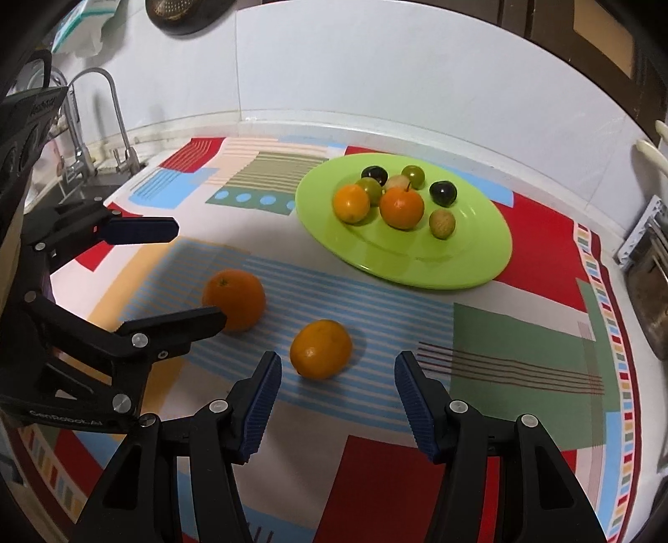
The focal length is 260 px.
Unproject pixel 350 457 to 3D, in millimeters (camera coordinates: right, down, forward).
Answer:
(7, 90, 115)

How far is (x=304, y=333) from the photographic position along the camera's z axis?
13.5 centimetres

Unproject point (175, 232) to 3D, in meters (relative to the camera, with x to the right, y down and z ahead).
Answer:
(-0.110, -0.037, 0.147)

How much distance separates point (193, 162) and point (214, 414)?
1.263 feet

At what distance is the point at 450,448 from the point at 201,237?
0.787 feet

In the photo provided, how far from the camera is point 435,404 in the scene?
77 millimetres

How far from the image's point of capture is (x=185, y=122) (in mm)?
340

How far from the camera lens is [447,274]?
178mm

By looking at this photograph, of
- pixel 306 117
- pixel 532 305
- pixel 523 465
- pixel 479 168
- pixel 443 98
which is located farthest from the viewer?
pixel 306 117

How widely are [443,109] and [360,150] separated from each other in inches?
5.00

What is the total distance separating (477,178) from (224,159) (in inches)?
14.10

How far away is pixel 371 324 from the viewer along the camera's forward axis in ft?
0.547

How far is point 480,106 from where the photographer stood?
22.9 centimetres

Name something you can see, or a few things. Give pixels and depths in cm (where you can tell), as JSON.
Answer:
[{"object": "smaller yellow-orange citrus", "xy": [320, 349], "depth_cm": 12.8}, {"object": "big orange", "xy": [233, 304], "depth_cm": 13.7}, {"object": "green plate", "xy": [459, 259], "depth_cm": 19.6}, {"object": "faucet", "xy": [123, 127]}]

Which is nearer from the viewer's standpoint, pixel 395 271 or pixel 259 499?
pixel 259 499

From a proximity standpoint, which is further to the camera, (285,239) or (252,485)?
(285,239)

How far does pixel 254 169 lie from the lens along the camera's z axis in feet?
0.962

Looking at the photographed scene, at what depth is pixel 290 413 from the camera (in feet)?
0.420
